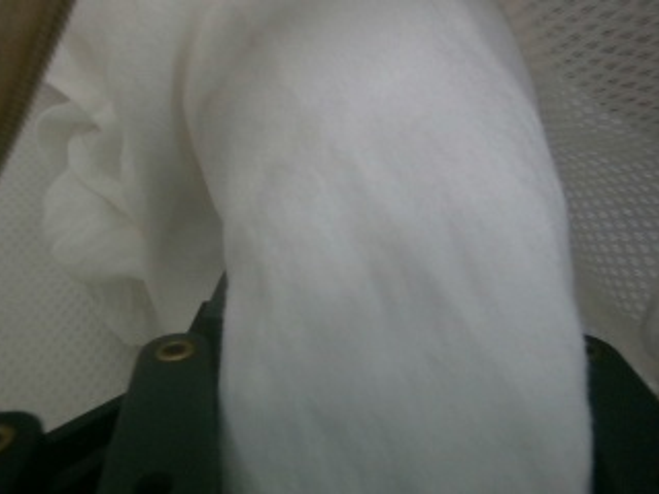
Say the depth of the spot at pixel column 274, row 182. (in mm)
78 mm
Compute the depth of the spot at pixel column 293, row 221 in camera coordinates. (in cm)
7 cm
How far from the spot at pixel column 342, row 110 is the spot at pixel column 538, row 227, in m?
0.04 m
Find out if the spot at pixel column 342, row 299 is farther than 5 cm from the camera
Yep
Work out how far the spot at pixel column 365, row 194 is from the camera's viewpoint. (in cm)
7 cm
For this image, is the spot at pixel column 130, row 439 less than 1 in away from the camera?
Nope
